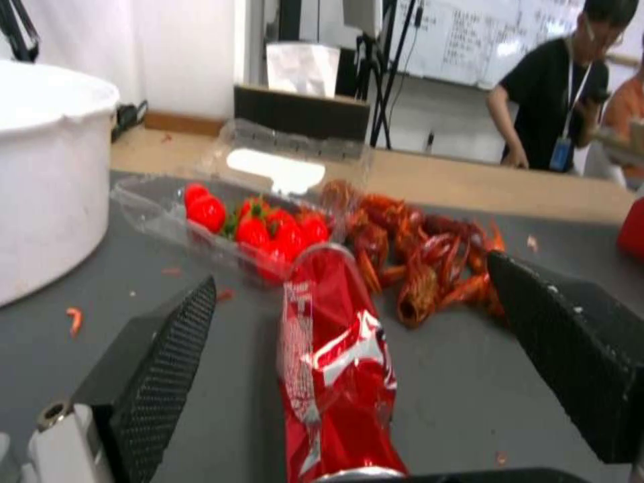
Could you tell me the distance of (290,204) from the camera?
343 mm

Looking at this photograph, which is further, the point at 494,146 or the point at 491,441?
the point at 494,146

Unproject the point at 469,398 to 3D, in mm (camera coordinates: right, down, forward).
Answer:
(95, 73, 208)

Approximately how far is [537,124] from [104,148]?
2.086 meters

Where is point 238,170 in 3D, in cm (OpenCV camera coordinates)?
(-9.9, -6.8, 39.5)

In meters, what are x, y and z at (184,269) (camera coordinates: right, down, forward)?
(-0.113, 0.015, 0.273)

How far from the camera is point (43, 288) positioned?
0.232m

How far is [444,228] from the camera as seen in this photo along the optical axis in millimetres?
355

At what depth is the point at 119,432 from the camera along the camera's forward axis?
6.7 cm

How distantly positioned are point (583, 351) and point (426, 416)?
132 mm

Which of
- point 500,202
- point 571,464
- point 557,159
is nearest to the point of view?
point 571,464

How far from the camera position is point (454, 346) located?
0.244 metres

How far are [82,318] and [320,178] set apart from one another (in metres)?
0.249

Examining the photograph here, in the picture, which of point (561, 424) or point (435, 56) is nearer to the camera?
point (561, 424)

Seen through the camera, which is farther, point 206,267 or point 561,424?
point 206,267

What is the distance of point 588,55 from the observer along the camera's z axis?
160.6 centimetres

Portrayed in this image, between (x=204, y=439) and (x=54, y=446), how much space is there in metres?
0.118

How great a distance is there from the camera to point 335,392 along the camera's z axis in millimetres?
138

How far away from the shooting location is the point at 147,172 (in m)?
0.422

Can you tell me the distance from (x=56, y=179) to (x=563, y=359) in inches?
10.70

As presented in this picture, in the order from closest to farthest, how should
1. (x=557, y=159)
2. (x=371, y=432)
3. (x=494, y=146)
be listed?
(x=371, y=432) → (x=557, y=159) → (x=494, y=146)

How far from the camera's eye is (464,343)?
248 mm

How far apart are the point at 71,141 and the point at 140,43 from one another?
453 mm
